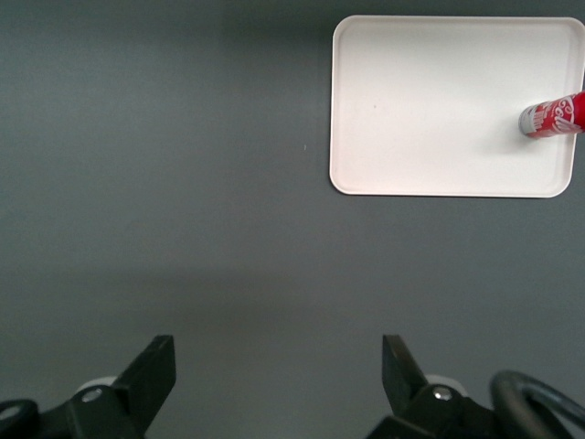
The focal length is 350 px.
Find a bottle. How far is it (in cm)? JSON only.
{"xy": [553, 117], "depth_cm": 47.8}
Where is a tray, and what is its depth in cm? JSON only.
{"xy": [430, 101], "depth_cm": 54.6}
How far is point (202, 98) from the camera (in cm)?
54.9
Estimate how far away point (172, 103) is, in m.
0.551
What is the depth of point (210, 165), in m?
0.564
